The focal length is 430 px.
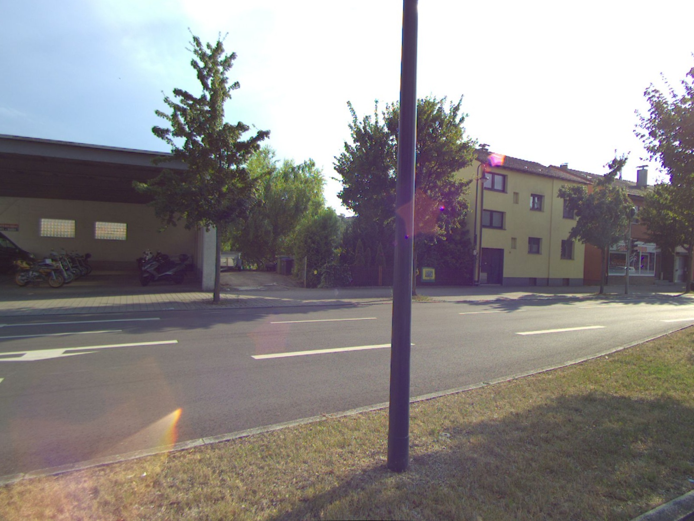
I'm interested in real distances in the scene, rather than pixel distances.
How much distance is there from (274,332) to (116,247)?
29602 millimetres

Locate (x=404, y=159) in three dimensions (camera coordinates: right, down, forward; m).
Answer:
(0.36, -0.61, 2.66)

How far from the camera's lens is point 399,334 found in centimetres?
850

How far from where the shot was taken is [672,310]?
46.2ft

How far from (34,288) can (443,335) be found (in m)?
14.9

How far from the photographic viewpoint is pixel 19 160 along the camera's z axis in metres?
18.1

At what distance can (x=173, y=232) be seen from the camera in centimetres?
3475

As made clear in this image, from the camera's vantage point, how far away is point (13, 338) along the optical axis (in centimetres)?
767

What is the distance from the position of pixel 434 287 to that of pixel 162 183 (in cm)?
1346

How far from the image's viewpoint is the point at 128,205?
3350 centimetres

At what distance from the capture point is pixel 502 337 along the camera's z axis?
27.1ft

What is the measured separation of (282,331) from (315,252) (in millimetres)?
15476

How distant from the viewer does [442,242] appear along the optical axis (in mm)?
24442

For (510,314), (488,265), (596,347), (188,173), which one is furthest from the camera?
(488,265)

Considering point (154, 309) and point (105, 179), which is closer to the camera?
point (154, 309)

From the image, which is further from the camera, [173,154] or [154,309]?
[173,154]

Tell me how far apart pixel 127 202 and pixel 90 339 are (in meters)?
29.1

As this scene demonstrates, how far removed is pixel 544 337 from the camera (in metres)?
8.33

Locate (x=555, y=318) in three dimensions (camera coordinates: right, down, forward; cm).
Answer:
(574, 152, 1145)

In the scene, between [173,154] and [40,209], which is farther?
[40,209]

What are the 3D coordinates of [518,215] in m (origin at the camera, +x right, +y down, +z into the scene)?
(10.97, -2.78, 26.88)

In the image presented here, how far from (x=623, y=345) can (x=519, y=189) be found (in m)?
21.4

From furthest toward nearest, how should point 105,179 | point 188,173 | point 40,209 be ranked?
point 40,209
point 105,179
point 188,173
